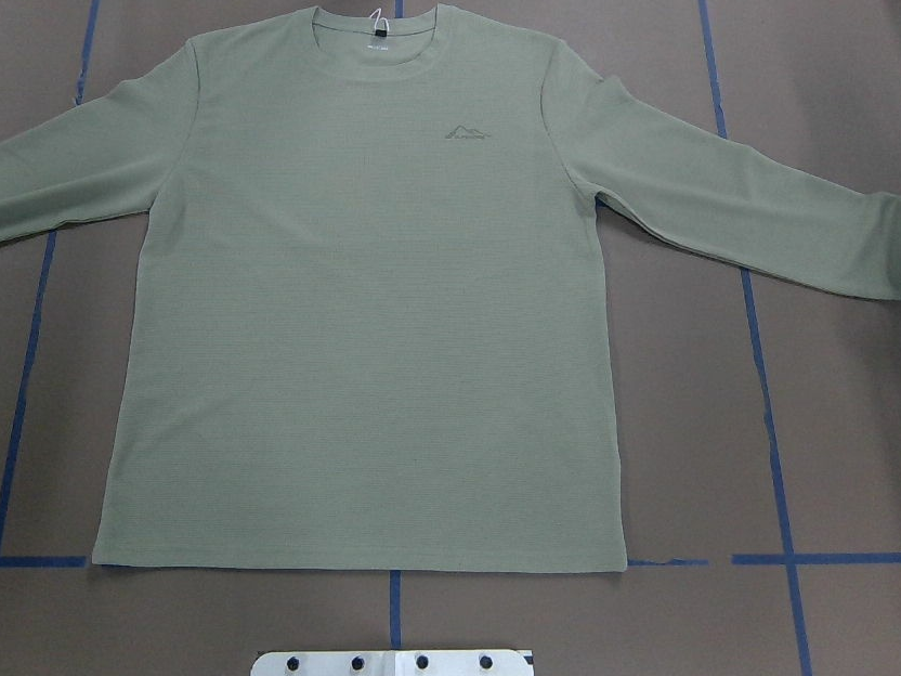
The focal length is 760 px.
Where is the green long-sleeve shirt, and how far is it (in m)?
(366, 324), 0.845 m
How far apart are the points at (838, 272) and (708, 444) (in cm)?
26.0
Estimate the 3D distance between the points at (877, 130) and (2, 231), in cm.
105.9
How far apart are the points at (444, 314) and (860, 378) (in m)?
0.459
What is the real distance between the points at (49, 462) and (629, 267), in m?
0.665
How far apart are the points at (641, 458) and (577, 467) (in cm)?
7.0
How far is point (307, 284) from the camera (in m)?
0.859
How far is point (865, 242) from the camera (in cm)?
88.1
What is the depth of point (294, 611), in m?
0.738
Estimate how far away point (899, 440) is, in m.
0.805
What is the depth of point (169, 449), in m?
0.792
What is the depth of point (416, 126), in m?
0.926
